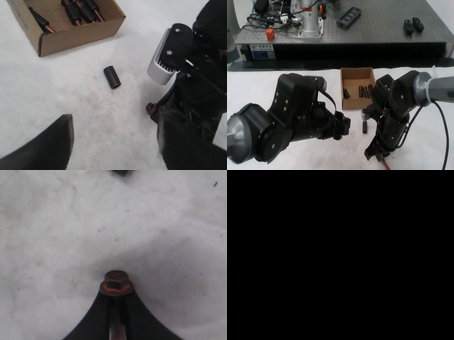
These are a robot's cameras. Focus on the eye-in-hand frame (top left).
**Question:** Longest visible extent of the short black cylindrical sleeve seen at <112, 78>?
a: 1.6 centimeters b: 2.5 centimeters c: 3.7 centimeters
**Answer:** c

**Question:** The short black cylindrical sleeve seen at <112, 78>: how wide?
a: 3.1 centimeters b: 1.8 centimeters c: 5.5 centimeters
**Answer:** b

**Question:** So how far away from us is the short black cylindrical sleeve seen at <112, 78> in this picture?
a: 6.8 centimeters b: 3.3 centimeters c: 27.7 centimeters d: 13.7 centimeters
**Answer:** c

